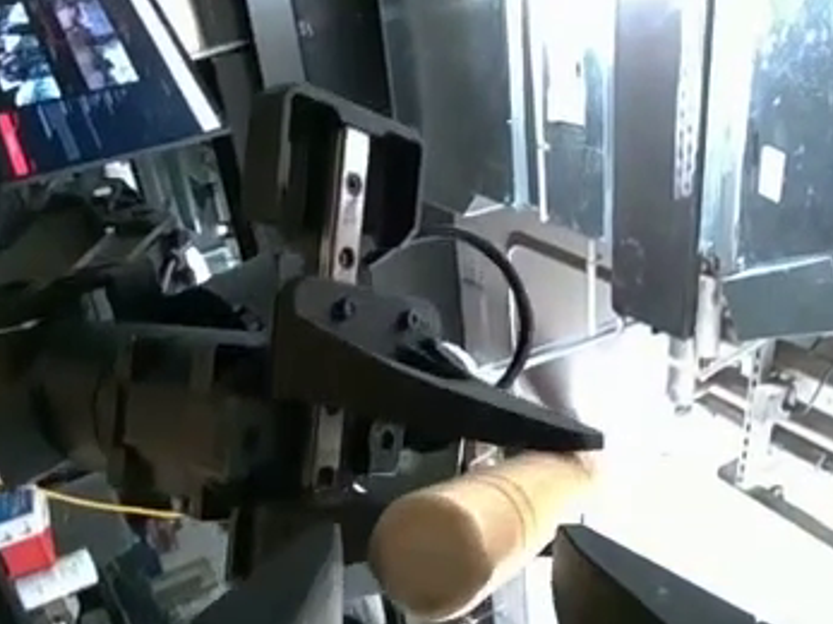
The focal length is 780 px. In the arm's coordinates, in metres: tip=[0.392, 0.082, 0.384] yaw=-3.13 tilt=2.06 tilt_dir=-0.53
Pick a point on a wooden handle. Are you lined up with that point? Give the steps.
Wooden handle: at (471, 526)
Going straight down, the gripper lands at: (462, 548)
Error right in the picture ≈ -0.002 m
Error up in the picture ≈ -0.001 m
Picture right, in the arm's axes = (cos(yaw), sin(yaw)) = (cos(-3.13), sin(-3.13)) = (-1.000, -0.012)
Picture up, in the arm's axes = (-sin(yaw), cos(yaw)) = (0.012, -1.000)
Move = error right × picture right + error up × picture up = -0.002 × (-1.000, -0.012) + (-0.001) × (0.012, -1.000) = (0.002, 0.001) m
New position = tip + move = (0.392, 0.082) + (0.002, 0.001) = (0.394, 0.083) m
Distance to move = √(0.002² + 0.001²) = 0.002 m
Lined up (within 0.02 m)? 0.002 < 0.02, so yes
